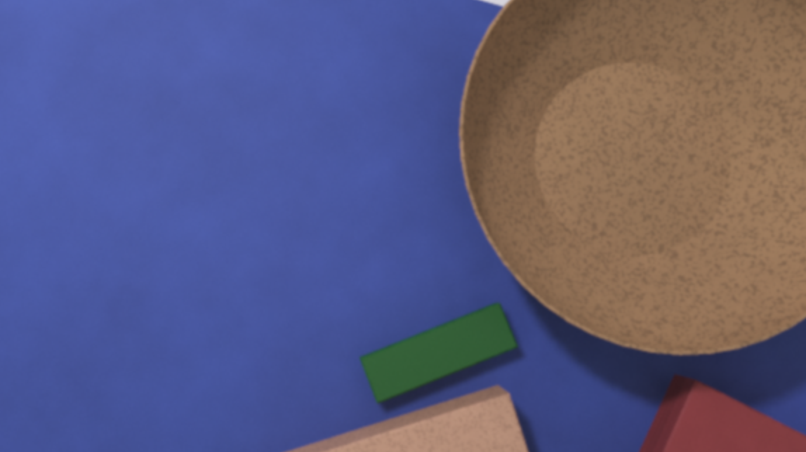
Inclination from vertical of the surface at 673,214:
90 degrees
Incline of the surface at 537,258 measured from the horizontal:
42 degrees
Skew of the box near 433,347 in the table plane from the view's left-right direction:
22 degrees
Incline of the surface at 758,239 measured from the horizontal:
38 degrees
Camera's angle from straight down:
7 degrees
